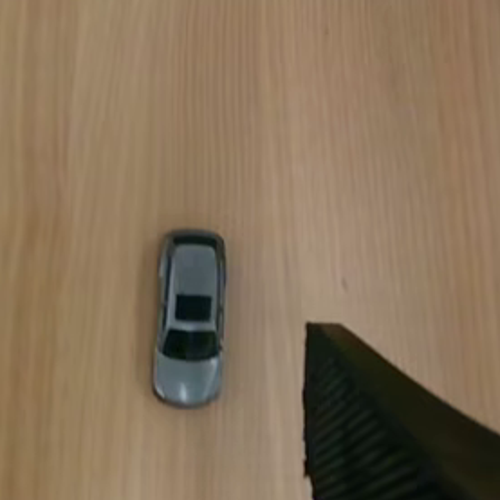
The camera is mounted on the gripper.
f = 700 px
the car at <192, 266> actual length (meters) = 0.07
